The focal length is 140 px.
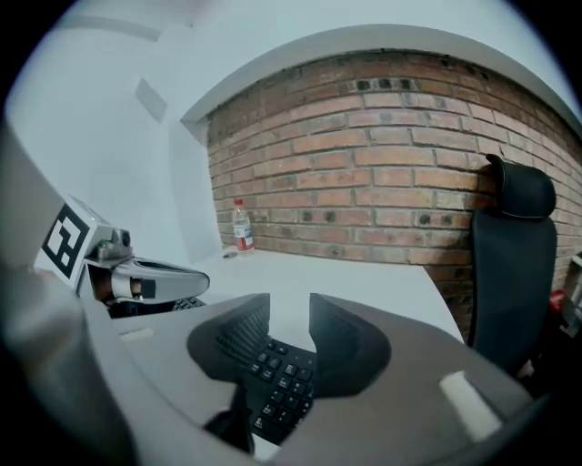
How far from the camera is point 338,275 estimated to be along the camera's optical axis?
0.372 metres

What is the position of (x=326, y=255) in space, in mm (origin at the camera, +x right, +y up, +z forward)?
(124, -88, 471)

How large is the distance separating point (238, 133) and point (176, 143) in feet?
1.002

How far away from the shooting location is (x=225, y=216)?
0.649 metres

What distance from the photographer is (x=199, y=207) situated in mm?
608

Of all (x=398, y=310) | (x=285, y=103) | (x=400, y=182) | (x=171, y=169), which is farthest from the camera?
(x=171, y=169)

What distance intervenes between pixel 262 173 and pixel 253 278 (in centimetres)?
37.7

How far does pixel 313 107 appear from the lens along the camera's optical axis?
1.160ft

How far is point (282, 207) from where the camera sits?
0.498 meters

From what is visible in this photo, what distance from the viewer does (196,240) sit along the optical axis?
1.983 ft

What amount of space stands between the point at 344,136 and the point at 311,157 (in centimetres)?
11.7

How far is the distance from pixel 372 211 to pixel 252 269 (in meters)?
0.420

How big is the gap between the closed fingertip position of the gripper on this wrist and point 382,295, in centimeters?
28.9

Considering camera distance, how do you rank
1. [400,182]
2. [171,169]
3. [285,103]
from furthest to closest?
[171,169], [285,103], [400,182]

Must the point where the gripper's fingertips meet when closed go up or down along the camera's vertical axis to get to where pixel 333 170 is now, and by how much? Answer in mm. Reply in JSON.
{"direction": "up", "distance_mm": 234}

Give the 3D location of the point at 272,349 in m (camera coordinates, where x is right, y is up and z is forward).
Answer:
(-0.026, -0.171, 0.160)

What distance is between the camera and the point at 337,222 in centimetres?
42.5

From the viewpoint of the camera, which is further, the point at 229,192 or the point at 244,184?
the point at 229,192

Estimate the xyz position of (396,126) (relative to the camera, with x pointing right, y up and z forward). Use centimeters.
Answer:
(29.4, 29.1, 27.3)

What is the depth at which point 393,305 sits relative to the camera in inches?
9.16

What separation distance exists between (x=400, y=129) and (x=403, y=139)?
0.030m

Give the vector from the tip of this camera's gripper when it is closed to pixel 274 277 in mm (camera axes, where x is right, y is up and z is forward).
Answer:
(-42, -86, 289)

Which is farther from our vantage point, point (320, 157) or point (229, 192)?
point (229, 192)

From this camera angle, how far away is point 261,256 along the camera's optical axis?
54.0cm

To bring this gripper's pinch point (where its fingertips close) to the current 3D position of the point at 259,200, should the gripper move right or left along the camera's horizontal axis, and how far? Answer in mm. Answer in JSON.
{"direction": "left", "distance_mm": 117}

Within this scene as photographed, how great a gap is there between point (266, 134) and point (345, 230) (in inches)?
17.40
